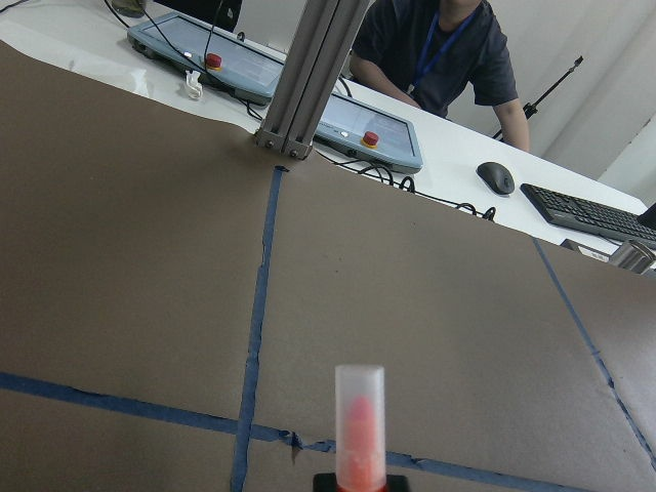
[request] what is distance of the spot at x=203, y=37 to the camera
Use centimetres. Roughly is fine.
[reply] Maybe 101 cm.
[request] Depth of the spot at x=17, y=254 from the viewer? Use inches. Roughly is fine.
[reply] 14 in from the camera.
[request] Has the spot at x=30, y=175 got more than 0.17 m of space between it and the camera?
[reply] Yes
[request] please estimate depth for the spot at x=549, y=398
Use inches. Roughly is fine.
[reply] 18 in, roughly.
